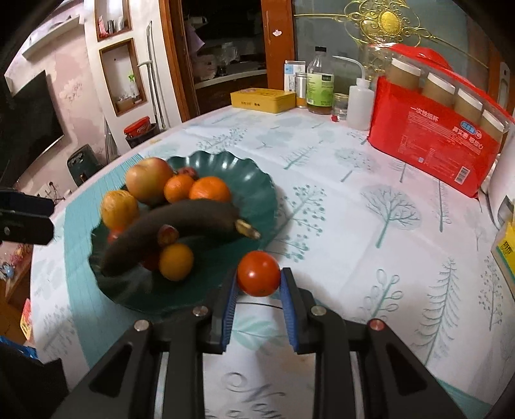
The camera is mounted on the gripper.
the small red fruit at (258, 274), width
0.026 m
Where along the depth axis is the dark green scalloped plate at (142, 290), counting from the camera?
0.156 m
